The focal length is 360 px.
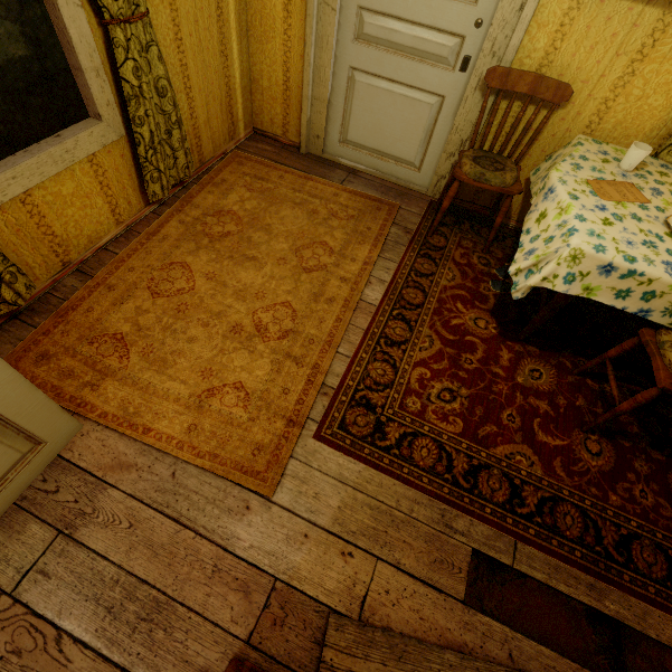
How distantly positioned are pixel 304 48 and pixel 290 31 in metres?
0.18

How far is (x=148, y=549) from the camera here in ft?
5.07

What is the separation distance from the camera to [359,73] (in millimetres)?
2928

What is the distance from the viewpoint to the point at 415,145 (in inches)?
124

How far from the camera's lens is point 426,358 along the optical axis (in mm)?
2305

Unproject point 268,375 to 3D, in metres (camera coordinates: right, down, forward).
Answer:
(-0.39, 0.23, 2.08)

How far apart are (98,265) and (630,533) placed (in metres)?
3.49

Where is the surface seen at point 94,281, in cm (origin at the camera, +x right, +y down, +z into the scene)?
(-157, -36, 230)

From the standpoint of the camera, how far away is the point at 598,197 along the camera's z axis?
2025 millimetres

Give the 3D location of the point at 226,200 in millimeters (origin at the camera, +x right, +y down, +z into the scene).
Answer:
(-906, -1114, 2936)

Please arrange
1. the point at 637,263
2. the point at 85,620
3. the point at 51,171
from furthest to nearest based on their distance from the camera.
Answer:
the point at 51,171
the point at 637,263
the point at 85,620

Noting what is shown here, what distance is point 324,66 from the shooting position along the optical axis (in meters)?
2.93

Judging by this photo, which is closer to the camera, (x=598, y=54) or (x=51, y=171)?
(x=51, y=171)

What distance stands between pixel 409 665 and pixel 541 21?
3.52 m

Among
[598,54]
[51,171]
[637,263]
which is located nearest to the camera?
[637,263]

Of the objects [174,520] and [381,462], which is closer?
[174,520]

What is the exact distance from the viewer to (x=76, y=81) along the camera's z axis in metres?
1.98

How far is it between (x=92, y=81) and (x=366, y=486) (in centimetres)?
266

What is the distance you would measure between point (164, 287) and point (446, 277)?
202 cm

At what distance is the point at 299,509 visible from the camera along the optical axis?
1.72 m

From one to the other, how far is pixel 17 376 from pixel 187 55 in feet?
7.98

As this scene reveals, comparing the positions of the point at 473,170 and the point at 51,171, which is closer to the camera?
the point at 51,171

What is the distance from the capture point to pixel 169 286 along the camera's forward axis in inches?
92.7
